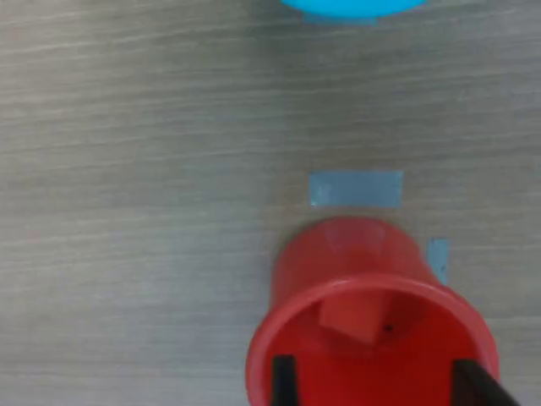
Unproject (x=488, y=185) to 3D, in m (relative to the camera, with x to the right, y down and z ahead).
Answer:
(0.103, -0.009, 0.245)

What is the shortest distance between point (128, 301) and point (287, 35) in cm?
15.8

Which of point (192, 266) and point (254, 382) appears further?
point (192, 266)

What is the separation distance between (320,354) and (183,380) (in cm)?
8.2

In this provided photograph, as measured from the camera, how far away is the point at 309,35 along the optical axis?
0.735 ft

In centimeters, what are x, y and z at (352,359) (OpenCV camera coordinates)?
(4.2, 8.0, 26.7)

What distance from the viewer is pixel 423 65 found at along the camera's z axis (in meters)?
0.227

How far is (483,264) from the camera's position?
0.853ft

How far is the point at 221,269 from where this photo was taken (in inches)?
10.52

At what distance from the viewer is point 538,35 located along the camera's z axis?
22.1cm

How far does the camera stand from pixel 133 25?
225mm

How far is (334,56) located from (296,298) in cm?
10.9

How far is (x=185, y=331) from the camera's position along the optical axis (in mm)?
282

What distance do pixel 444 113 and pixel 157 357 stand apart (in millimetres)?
196

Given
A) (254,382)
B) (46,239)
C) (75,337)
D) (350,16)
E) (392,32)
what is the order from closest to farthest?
(350,16) < (254,382) < (392,32) < (46,239) < (75,337)

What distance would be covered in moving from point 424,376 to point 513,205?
0.299ft

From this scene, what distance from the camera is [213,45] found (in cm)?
22.7

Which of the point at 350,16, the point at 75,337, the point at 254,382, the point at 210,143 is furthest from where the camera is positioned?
the point at 75,337

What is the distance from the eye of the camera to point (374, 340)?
267mm

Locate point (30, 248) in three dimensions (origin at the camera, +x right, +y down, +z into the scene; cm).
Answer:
(-12.3, 2.2, 26.7)

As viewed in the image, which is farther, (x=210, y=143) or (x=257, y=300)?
(x=257, y=300)

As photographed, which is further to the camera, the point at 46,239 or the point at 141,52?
the point at 46,239

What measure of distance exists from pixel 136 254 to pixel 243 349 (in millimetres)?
79
